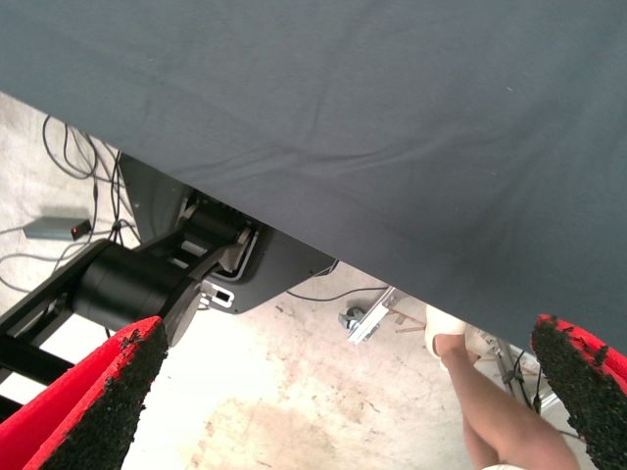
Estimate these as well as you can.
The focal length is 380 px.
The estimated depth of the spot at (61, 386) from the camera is 0.07 m.
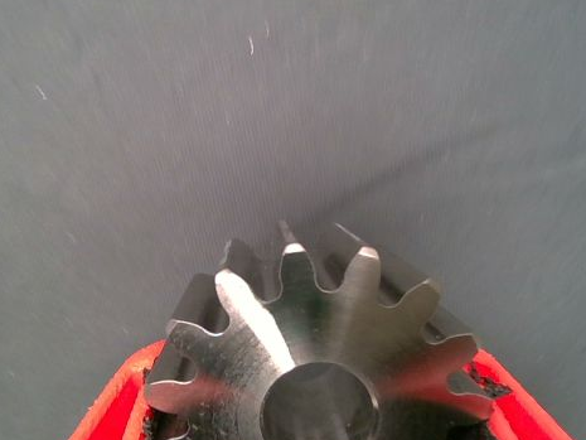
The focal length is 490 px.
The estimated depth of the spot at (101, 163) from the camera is 0.13 m.
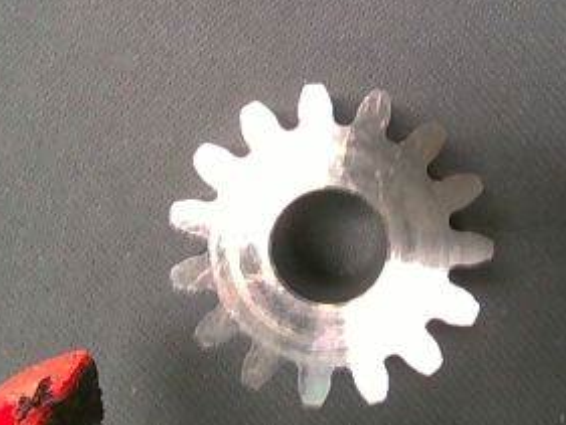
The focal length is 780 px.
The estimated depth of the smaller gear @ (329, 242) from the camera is 0.12 m.
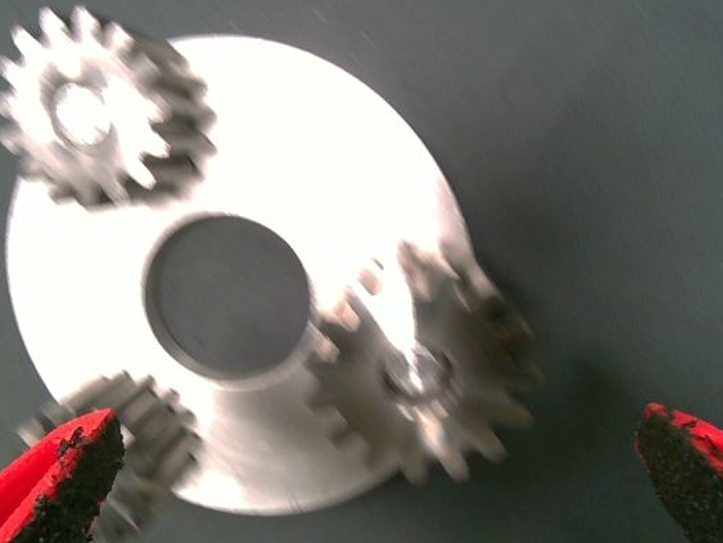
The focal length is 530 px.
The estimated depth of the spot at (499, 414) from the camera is 0.12 m.
